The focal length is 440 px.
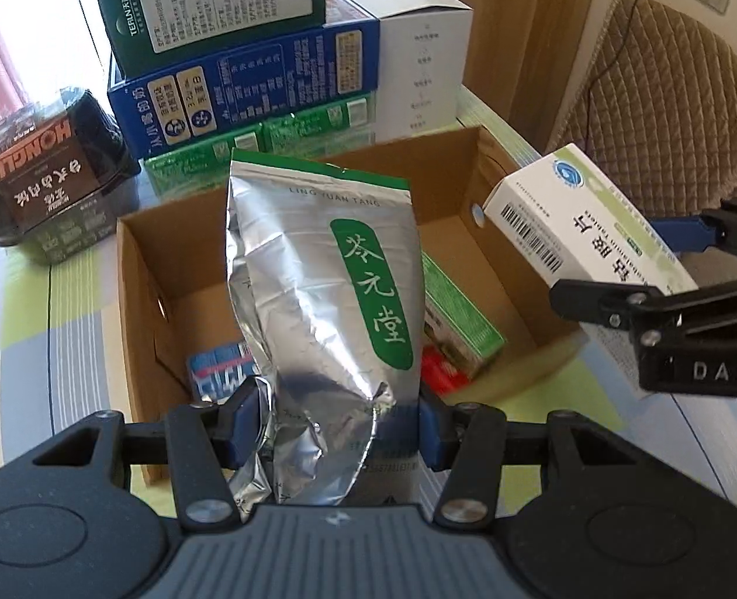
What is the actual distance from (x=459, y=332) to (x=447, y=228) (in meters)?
0.163

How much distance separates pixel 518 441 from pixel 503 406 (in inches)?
11.80

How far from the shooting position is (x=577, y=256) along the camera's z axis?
0.179 meters

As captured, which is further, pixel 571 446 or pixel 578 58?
pixel 578 58

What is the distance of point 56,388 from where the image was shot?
353 mm

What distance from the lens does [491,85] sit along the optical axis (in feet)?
2.661

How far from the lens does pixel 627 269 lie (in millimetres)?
178

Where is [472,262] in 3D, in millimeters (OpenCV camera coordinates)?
(110, -38, 451)

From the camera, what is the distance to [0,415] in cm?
32.8

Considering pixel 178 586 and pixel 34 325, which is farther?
pixel 34 325

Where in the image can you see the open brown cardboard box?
[516,269]

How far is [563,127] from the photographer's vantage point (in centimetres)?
90.4

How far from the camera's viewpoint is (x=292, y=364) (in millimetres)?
124

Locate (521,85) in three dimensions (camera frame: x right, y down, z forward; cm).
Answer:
(35.3, -47.5, 85.2)

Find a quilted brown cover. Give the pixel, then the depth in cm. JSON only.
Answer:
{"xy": [662, 101], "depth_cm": 65.3}

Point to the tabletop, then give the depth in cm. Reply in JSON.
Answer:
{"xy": [7, 305], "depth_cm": 39.4}

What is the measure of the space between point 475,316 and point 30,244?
47.0 cm

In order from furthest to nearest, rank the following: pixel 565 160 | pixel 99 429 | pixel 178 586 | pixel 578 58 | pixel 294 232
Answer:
pixel 578 58 → pixel 565 160 → pixel 294 232 → pixel 99 429 → pixel 178 586

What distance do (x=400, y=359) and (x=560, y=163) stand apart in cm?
14.9

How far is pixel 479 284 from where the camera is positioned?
43.8 centimetres
